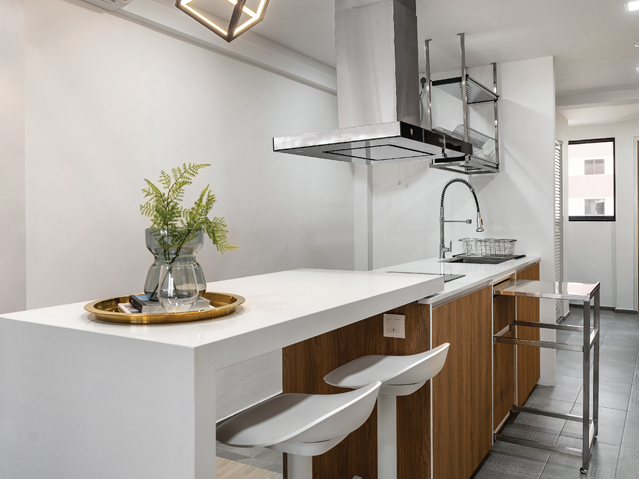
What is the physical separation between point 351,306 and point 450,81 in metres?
2.58

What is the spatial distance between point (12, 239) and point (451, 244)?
3187 mm

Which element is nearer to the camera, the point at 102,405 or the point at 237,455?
the point at 102,405

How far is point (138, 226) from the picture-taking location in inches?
115

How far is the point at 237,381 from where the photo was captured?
341 cm

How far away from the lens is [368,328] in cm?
211

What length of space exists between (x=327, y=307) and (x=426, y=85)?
291cm

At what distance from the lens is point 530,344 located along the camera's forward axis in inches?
104

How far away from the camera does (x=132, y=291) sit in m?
2.90

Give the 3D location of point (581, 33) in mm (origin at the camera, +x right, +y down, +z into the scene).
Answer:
(1785, -1402, 3430)

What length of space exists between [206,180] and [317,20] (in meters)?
1.26

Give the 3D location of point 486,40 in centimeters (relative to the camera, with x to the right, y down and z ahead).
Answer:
(118, -140, 359)

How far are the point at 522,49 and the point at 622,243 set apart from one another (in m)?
3.86

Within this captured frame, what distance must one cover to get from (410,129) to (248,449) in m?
1.98

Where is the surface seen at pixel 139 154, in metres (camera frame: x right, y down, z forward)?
(-0.99, -0.47, 2.92)

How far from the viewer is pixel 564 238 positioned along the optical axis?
596cm

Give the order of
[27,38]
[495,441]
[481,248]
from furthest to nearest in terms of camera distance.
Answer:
[481,248], [495,441], [27,38]

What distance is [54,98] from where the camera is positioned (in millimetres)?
2504

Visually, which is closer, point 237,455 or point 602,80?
point 237,455

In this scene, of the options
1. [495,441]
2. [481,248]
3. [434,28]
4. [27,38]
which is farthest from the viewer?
[481,248]

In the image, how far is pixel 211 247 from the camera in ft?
10.8

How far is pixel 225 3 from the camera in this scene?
308cm

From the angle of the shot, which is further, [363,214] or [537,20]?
[363,214]
